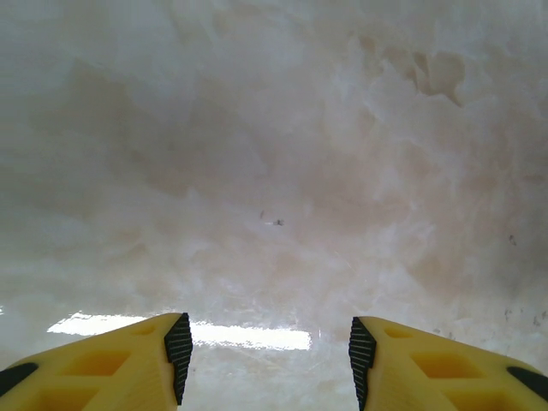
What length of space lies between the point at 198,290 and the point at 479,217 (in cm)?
18.6

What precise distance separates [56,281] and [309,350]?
12.7 centimetres

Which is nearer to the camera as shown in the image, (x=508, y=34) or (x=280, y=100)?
(x=280, y=100)

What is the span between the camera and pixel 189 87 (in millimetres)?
143

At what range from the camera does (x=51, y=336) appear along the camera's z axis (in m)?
0.135

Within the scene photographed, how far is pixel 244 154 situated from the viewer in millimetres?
156

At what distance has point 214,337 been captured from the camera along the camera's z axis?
161mm

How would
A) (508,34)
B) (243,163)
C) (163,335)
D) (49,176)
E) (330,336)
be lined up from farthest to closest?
1. (508,34)
2. (330,336)
3. (243,163)
4. (49,176)
5. (163,335)

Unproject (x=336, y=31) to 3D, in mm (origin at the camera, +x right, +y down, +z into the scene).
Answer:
(34, -87, 165)

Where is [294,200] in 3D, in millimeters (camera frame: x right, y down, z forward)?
(13, -4, 168)

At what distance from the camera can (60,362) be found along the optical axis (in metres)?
0.065

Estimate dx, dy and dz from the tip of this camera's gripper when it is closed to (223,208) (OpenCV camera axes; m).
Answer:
(-0.021, -0.034, 0.062)

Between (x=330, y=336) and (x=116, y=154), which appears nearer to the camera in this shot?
(x=116, y=154)

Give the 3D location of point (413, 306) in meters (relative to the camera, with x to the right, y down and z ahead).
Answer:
(0.090, 0.060, 0.207)

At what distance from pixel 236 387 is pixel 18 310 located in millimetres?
104

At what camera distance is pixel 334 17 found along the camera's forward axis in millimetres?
164

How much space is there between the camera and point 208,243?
0.155m

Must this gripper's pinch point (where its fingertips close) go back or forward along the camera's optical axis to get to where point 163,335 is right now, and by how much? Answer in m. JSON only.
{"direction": "back", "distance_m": 0.017}

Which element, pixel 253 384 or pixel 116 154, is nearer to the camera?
pixel 116 154

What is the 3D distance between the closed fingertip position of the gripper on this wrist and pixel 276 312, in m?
0.081

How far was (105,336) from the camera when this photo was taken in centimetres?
7.6

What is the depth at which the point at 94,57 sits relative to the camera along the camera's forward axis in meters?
0.129

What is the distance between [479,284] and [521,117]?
11.6 centimetres

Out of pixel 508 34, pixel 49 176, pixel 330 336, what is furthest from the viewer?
pixel 508 34

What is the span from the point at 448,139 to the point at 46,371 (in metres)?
0.216

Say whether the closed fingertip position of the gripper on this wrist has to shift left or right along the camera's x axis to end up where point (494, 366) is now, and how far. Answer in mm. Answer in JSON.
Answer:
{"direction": "right", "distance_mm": 43}

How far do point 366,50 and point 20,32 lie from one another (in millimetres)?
151
